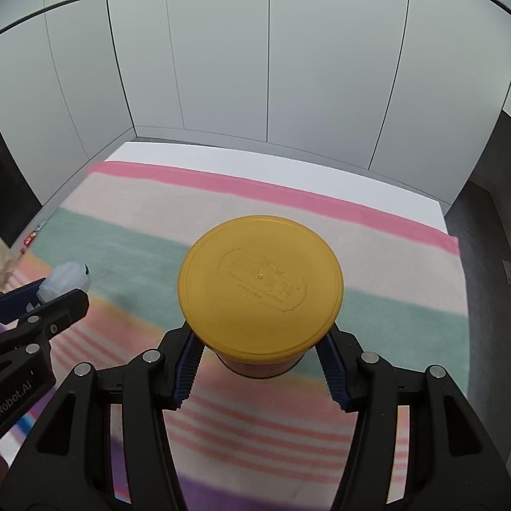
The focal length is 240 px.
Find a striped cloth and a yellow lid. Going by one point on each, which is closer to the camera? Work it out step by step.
Striped cloth: at (251, 444), depth ≈ 13.2 cm
Yellow lid: at (261, 282), depth ≈ 7.9 cm
Comparison: 7.9 < 13.2
Closer to the camera: yellow lid
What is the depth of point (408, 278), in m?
0.209
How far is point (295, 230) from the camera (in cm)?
9.1
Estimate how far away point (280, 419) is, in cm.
14.3
